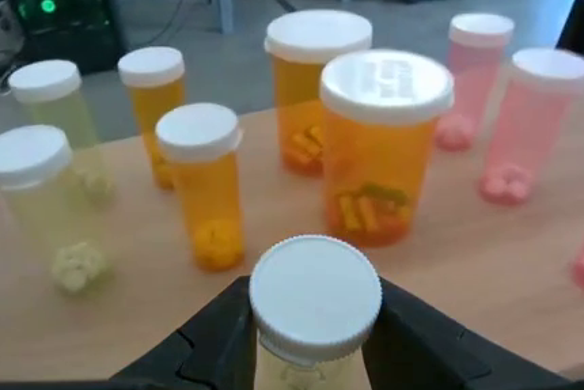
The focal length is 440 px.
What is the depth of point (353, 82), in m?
0.150
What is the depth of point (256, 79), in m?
2.287
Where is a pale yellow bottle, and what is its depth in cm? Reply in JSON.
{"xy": [313, 283], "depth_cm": 9.2}
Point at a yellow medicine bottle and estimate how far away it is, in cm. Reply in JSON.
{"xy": [313, 36], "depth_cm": 18.4}
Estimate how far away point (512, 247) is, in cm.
18.2
